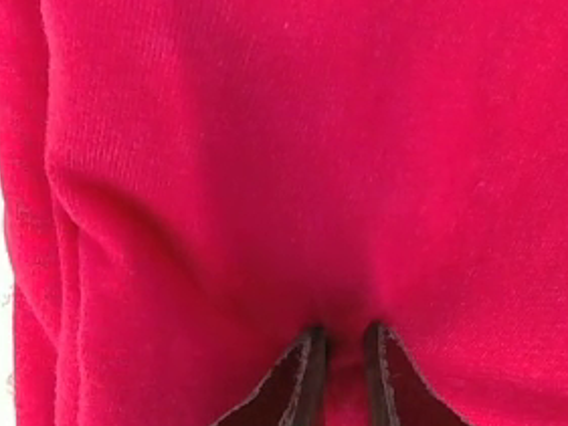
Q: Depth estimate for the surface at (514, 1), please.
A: Approx. 0.126 metres
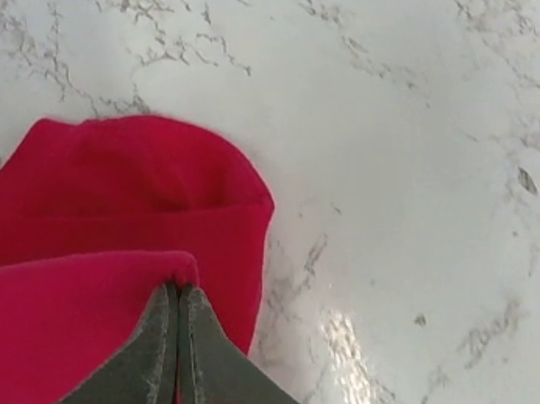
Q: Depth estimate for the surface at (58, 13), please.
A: Approx. 0.288 metres
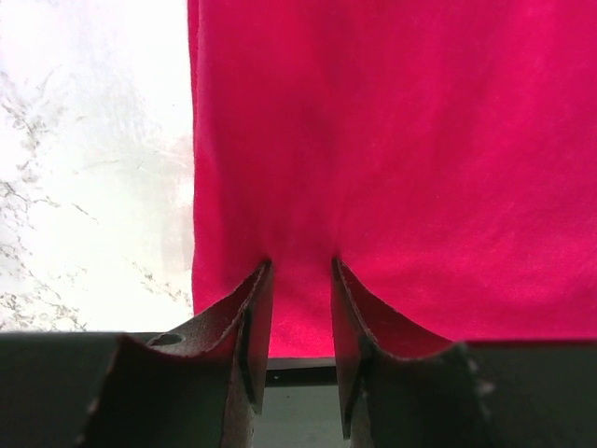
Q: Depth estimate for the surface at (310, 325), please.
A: Approx. 0.167 metres
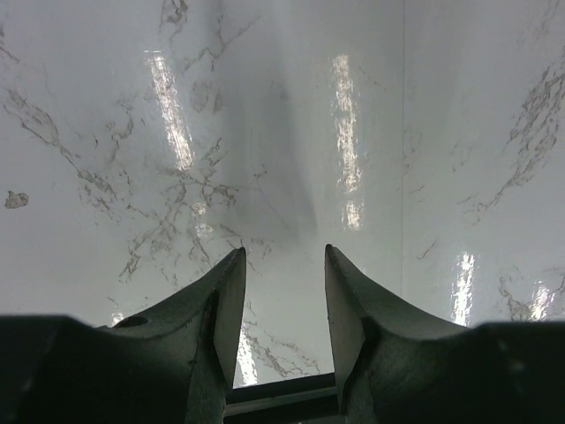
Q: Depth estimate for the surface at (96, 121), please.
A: Approx. 0.134 metres
